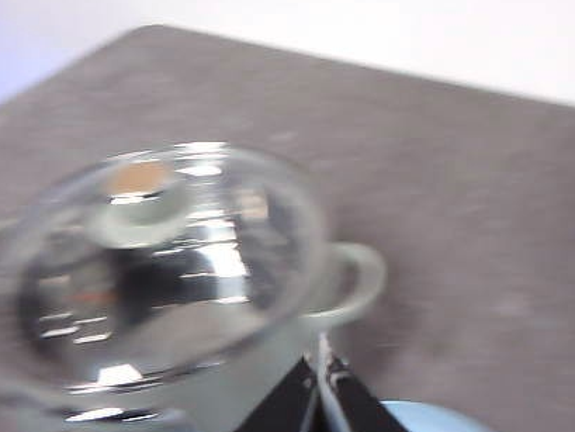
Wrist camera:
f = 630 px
pixel (201,375) camera range	36.6 cm
depth reading for pixel (68,97)	92.5 cm
pixel (142,2) camera distance	108.6 cm
pixel (176,398) ↔ pixel (511,41) distance	61.0 cm
depth diff pixel (511,41) - pixel (509,365)	27.9 cm
distance from pixel (68,97) to pixel (142,2)	25.7 cm
